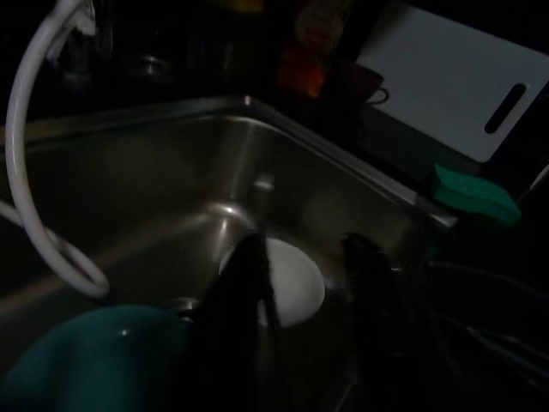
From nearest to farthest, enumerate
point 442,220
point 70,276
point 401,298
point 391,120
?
1. point 401,298
2. point 70,276
3. point 442,220
4. point 391,120

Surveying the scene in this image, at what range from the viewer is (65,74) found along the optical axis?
0.386m

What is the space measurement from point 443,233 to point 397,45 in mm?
364

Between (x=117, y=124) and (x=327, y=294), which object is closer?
(x=117, y=124)

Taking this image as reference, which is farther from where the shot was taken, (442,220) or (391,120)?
(391,120)

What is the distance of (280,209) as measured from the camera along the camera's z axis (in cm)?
52.8

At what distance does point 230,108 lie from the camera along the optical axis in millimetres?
482

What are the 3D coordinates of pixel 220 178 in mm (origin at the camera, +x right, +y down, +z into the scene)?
(-83, -39, 527)

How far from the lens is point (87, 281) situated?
0.293m

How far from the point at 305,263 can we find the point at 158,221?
0.699 ft

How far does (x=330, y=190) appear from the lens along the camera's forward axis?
475mm

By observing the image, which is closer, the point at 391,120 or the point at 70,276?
the point at 70,276

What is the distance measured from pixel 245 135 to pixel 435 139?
34.7 centimetres

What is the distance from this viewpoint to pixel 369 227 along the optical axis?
46.2cm

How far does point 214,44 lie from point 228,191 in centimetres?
22.2

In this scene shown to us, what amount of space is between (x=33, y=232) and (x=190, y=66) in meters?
0.406

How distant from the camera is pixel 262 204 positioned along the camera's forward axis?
542 mm

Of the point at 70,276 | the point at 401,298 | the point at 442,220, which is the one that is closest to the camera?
the point at 401,298

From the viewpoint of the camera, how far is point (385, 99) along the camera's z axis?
62.9 centimetres

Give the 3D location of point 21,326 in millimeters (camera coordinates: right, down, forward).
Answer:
(-259, 126, 352)

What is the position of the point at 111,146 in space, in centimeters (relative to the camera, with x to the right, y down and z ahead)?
(-16.8, -5.8, 35.3)

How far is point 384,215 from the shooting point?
44.5 cm

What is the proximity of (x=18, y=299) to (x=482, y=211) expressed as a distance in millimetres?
564
